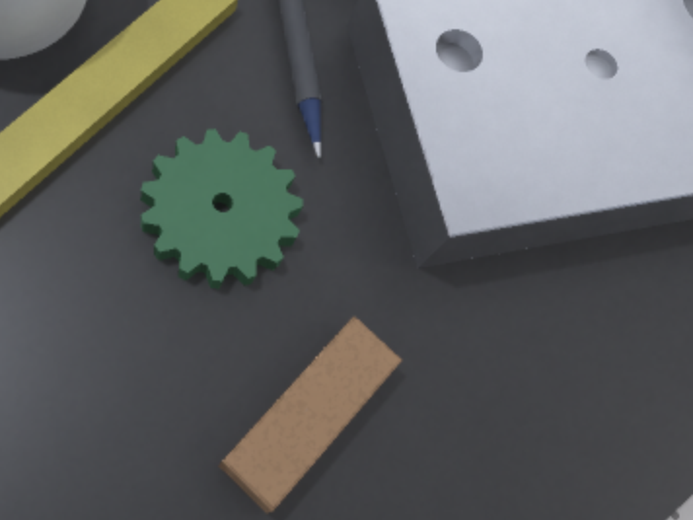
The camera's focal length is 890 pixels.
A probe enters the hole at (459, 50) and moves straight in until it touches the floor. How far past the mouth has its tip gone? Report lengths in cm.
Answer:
0.7
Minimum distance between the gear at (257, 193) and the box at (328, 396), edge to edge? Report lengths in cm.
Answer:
2.5
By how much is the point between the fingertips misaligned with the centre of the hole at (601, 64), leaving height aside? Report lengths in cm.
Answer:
18.3
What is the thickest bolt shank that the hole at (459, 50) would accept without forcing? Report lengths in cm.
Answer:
1.4
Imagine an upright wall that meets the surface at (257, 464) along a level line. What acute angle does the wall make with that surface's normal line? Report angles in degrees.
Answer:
0
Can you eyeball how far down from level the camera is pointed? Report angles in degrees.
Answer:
67
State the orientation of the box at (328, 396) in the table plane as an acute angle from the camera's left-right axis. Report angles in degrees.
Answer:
49
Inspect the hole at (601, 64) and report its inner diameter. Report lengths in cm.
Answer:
1.0
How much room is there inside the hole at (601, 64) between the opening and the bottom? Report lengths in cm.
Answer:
0.3
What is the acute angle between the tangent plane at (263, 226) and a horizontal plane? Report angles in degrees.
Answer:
0
